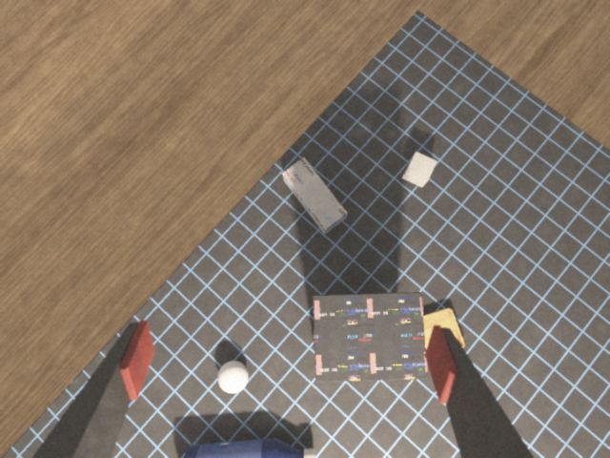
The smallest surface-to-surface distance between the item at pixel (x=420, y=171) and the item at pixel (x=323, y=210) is 104 millimetres.
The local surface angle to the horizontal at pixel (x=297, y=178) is 0°.
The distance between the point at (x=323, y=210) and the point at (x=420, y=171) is 148 millimetres.
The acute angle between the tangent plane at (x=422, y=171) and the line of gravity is 89°.
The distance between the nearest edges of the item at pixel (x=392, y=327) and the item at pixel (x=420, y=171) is 166 millimetres.
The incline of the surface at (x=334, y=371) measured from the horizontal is 0°.
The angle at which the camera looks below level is 79°.
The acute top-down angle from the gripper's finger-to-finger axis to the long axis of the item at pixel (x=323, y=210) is 52°.
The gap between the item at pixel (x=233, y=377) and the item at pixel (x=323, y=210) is 210 millimetres.
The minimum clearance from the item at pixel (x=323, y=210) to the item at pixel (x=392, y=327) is 90 millimetres.
